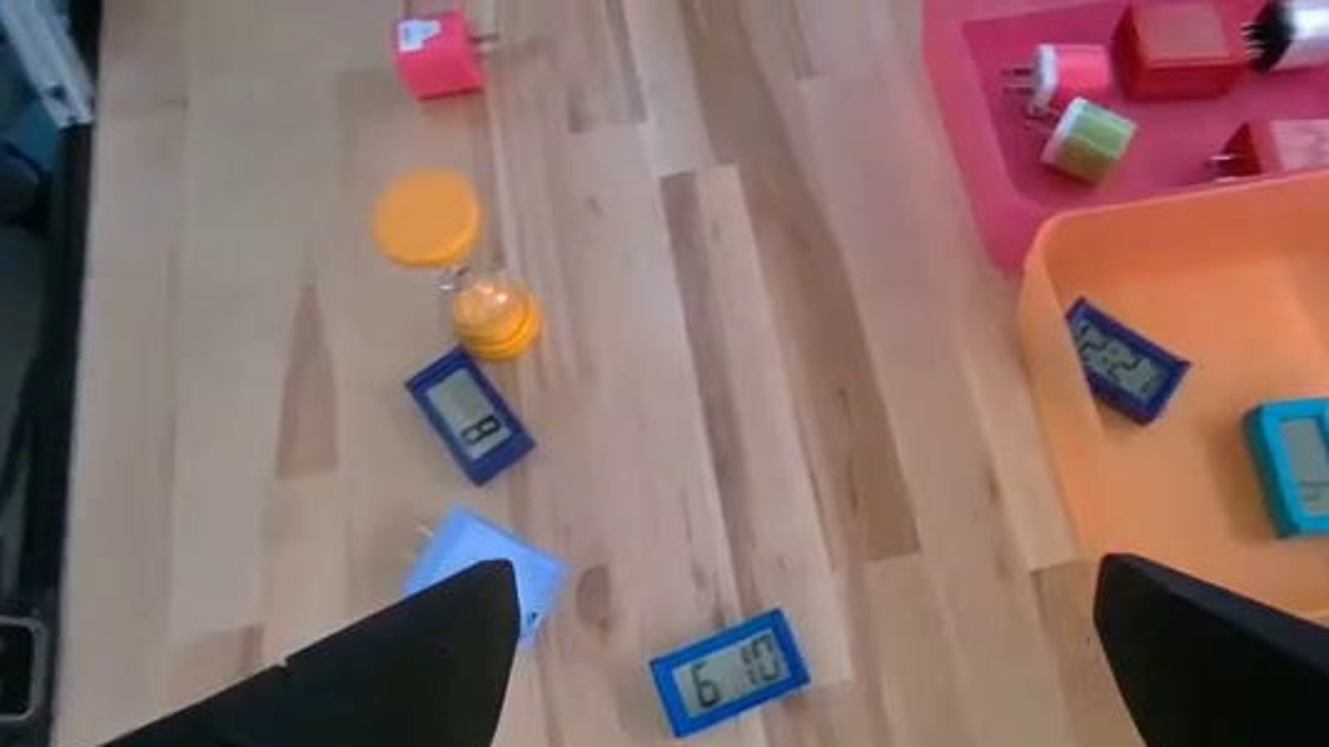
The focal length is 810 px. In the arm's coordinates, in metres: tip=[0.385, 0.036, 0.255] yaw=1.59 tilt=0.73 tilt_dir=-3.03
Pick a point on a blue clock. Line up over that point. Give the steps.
Blue clock: at (727, 673)
Going straight down, the gripper lands at: (822, 701)
Gap right in the picture ≈ -0.041 m
Gap up in the picture ≈ 0.012 m
Picture right, in the arm's axes = (cos(yaw), sin(yaw)) = (cos(1.59), sin(1.59)) = (-0.019, 1.000)
Picture up, in the arm's axes = (-sin(yaw), cos(yaw)) = (-1.000, -0.019)
Move = gap right × picture right + gap up × picture up = -0.041 × (-0.019, 1.000) + 0.012 × (-1.000, -0.019) = (-0.011, -0.041) m
New position = tip + move = (0.385, 0.036) + (-0.011, -0.041) = (0.374, -0.005) m
Length of the move = √((-0.011)² + (-0.041)²) = 0.042 m
Lined up to begin with (within 0.02 m)? 0.042 ≥ 0.02, so no
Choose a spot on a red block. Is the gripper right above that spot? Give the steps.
Red block: at (1183, 61)
Going straight down, the gripper lands at: (822, 701)
Gap right in the picture ≈ 0.201 m
Gap up in the picture ≈ 0.320 m
Picture right, in the arm's axes = (cos(yaw), sin(yaw)) = (cos(1.59), sin(1.59)) = (-0.019, 1.000)
Picture up, in the arm's axes = (-sin(yaw), cos(yaw)) = (-1.000, -0.019)
Move = gap right × picture right + gap up × picture up = 0.201 × (-0.019, 1.000) + 0.320 × (-1.000, -0.019) = (-0.324, 0.195) m
New position = tip + move = (0.385, 0.036) + (-0.324, 0.195) = (0.061, 0.231) m
Length of the move = √((-0.324)² + 0.195²) = 0.378 m
Lined up (within 0.02 m)? 0.378 ≥ 0.02, so no
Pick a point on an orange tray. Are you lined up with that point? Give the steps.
Orange tray: at (1305, 282)
Going straight down, the gripper lands at: (822, 701)
Gap right in the picture ≈ 0.253 m
Gap up in the picture ≈ 0.202 m
Picture right, in the arm's axes = (cos(yaw), sin(yaw)) = (cos(1.59), sin(1.59)) = (-0.019, 1.000)
Picture up, in the arm's axes = (-sin(yaw), cos(yaw)) = (-1.000, -0.019)
Move = gap right × picture right + gap up × picture up = 0.253 × (-0.019, 1.000) + 0.202 × (-1.000, -0.019) = (-0.207, 0.249) m
New position = tip + move = (0.385, 0.036) + (-0.207, 0.249) = (0.178, 0.285) m
Length of the move = √((-0.207)² + 0.249²) = 0.324 m
Lined up (within 0.02 m)? 0.324 ≥ 0.02, so no
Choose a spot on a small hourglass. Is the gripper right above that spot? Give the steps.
Small hourglass: at (429, 210)
Going straight down, the gripper lands at: (822, 701)
Gap right in the picture ≈ -0.152 m
Gap up in the picture ≈ 0.184 m
Picture right, in the arm's axes = (cos(yaw), sin(yaw)) = (cos(1.59), sin(1.59)) = (-0.019, 1.000)
Picture up, in the arm's axes = (-sin(yaw), cos(yaw)) = (-1.000, -0.019)
Move = gap right × picture right + gap up × picture up = -0.152 × (-0.019, 1.000) + 0.184 × (-1.000, -0.019) = (-0.181, -0.155) m
New position = tip + move = (0.385, 0.036) + (-0.181, -0.155) = (0.204, -0.119) m
Length of the move = √((-0.181)² + (-0.155)²) = 0.238 m
Lined up (within 0.02 m)? 0.238 ≥ 0.02, so no
